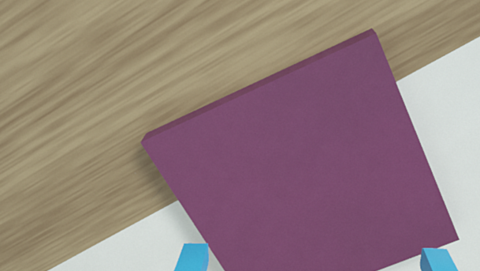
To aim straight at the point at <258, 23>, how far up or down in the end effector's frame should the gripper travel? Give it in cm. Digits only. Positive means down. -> -5.6
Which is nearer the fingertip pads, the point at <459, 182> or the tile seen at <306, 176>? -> tile seen at <306, 176>
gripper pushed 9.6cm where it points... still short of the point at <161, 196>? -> Nope.
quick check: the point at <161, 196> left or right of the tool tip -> left
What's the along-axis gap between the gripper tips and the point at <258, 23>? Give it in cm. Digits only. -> 5.4
